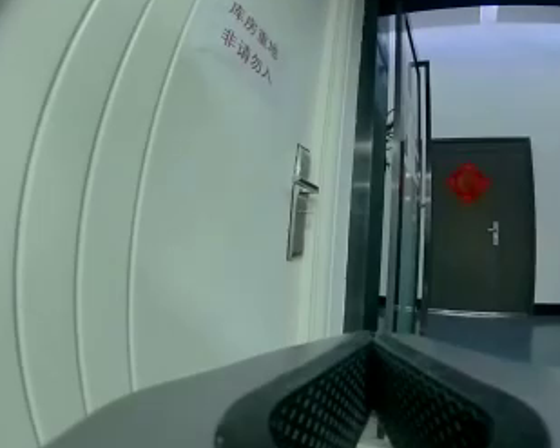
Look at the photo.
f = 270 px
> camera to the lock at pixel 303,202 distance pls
78.9 cm
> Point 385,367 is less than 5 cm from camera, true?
nope
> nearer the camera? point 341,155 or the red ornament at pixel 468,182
point 341,155
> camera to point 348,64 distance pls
91.3 cm
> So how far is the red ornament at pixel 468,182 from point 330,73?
298.5 cm
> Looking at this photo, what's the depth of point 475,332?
230.8 cm
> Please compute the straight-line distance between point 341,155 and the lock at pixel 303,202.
26.2 cm
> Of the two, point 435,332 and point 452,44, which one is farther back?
point 452,44
